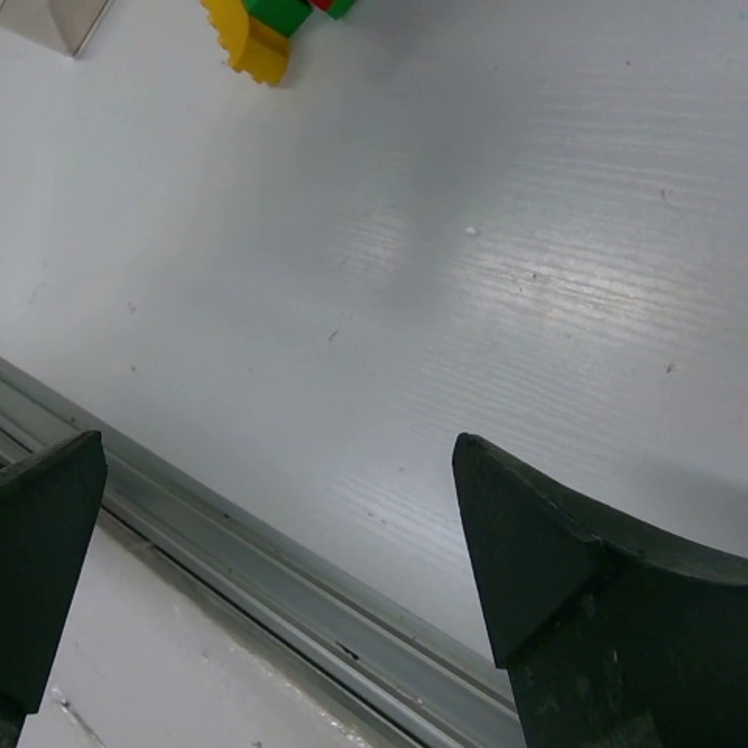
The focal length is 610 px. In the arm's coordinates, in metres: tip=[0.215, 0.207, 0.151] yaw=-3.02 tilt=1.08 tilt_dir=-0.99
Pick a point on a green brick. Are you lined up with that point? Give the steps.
Green brick: at (289, 24)
Where the gripper would land, going straight down: (497, 428)
Error right in the picture: about -0.100 m
Error up in the picture: about 0.205 m
Picture right, in the arm's axes = (cos(yaw), sin(yaw)) = (cos(-3.02), sin(-3.02)) = (-0.993, -0.121)
Picture up, in the arm's axes = (-sin(yaw), cos(yaw)) = (0.121, -0.993)
Move = error right * picture right + error up * picture up = -0.100 * (-0.993, -0.121) + 0.205 * (0.121, -0.993) = (0.124, -0.191) m
New position = tip + move = (0.215, 0.207) + (0.124, -0.191) = (0.339, 0.016) m
Length of the move = sqrt(0.124^2 + (-0.191)^2) = 0.228 m
Lined up (within 0.02 m)? 0.228 >= 0.02, so no
